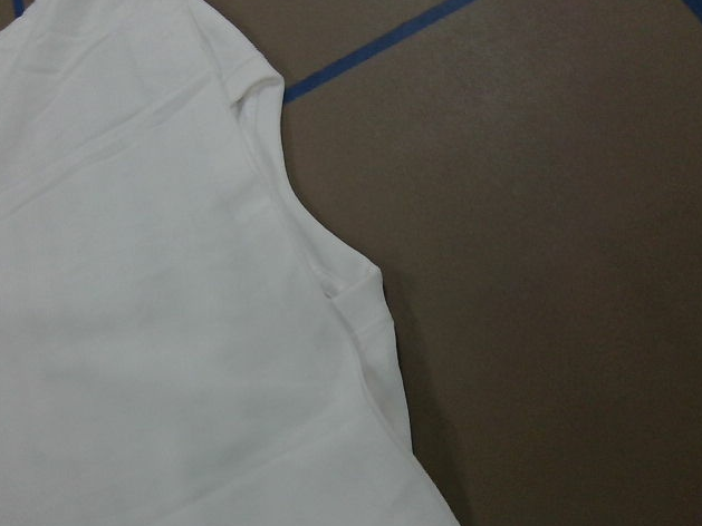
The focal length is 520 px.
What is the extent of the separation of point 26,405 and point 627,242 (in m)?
0.342

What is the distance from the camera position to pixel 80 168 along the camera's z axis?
0.348 m

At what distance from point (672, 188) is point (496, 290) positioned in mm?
90

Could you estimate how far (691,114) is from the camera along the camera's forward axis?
23.8 centimetres

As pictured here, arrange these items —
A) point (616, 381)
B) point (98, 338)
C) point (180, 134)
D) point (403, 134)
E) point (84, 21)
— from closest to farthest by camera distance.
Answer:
point (616, 381) → point (403, 134) → point (98, 338) → point (180, 134) → point (84, 21)

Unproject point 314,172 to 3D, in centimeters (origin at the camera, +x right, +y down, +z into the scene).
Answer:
(-2.1, -5.1, 29.1)

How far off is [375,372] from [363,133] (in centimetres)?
13.1

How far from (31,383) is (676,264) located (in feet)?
1.161

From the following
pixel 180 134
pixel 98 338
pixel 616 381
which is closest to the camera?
pixel 616 381

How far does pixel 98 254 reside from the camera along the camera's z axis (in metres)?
0.320

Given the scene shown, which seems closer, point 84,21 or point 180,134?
point 180,134

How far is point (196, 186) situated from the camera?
0.310m

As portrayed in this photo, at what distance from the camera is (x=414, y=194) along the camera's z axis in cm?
26.9

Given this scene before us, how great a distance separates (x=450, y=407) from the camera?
237 millimetres

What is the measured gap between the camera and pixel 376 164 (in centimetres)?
28.0

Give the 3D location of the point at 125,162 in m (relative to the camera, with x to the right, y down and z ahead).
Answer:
(-0.147, -0.066, 0.336)

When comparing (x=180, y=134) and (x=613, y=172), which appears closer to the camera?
(x=613, y=172)

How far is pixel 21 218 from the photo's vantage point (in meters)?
0.353

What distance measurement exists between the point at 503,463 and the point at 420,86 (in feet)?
0.645

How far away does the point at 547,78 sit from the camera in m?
0.264

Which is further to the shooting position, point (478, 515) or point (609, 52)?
point (609, 52)

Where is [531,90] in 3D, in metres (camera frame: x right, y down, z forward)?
(0.093, -0.089, 0.265)

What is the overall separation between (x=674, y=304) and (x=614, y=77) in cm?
11.5
